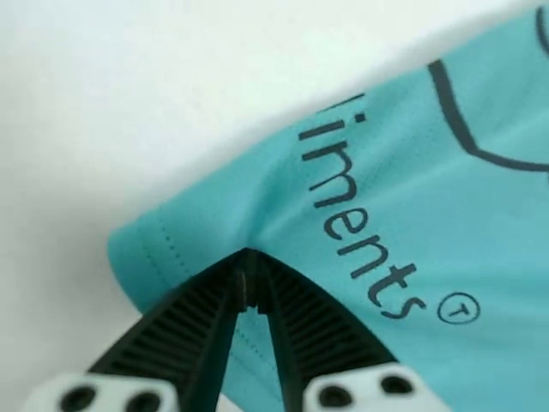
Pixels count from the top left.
pixel <349, 251> depth (from camera) = 12 cm.
which nearer pixel <37, 24> or pixel <449, 189> = Pixel <37, 24>.
d(the teal shirt located at <386, 172>, pixel <15, 127>) = 10 cm.
pixel <378, 188> observed depth = 11 cm.
estimated depth of the teal shirt located at <386, 172> = 11 cm.
sensor-to-pixel <292, 55> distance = 10 cm.
